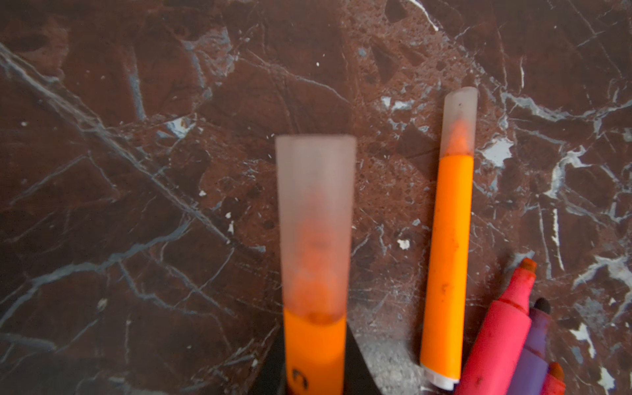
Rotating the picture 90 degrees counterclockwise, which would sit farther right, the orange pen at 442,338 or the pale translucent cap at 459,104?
the orange pen
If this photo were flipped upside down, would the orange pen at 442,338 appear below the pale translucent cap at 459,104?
no
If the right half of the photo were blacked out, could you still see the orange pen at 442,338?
no
